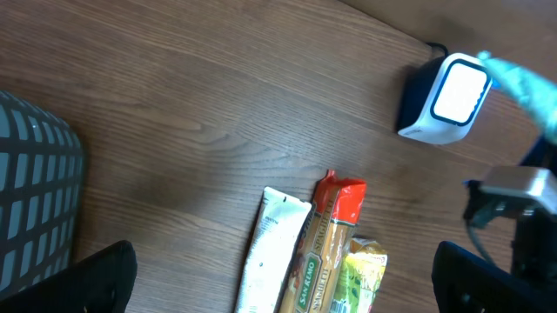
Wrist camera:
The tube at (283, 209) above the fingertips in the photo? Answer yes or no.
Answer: yes
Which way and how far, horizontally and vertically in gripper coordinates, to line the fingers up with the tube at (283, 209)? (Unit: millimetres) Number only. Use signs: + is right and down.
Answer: 4, 158
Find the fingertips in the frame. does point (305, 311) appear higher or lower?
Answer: lower
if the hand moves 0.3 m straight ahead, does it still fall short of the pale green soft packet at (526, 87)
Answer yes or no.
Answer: no
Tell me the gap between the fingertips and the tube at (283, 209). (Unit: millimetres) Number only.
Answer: 287
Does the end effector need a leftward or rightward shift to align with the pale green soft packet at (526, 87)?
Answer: right
